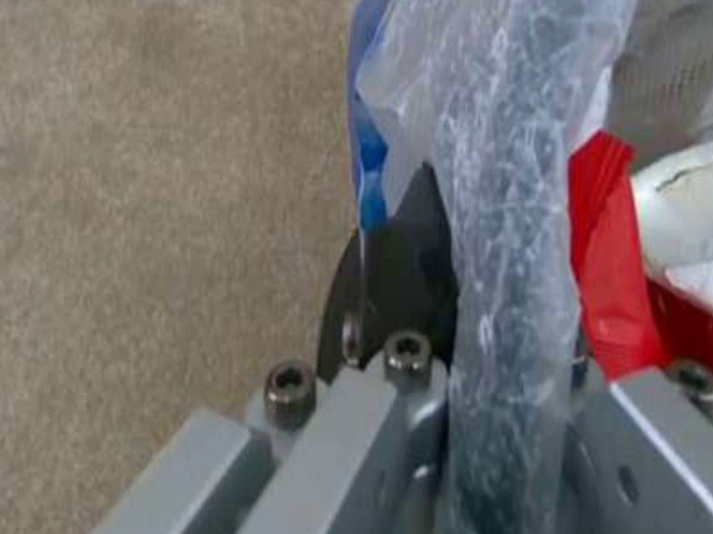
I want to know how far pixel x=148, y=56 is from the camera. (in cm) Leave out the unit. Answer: 44.9
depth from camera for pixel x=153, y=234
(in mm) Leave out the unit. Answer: 413
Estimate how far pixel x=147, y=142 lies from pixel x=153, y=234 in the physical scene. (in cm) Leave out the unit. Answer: 5.5
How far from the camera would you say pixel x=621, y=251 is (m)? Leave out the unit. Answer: 0.113
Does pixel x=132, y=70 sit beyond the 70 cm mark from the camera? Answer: no
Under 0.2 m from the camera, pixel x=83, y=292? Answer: no
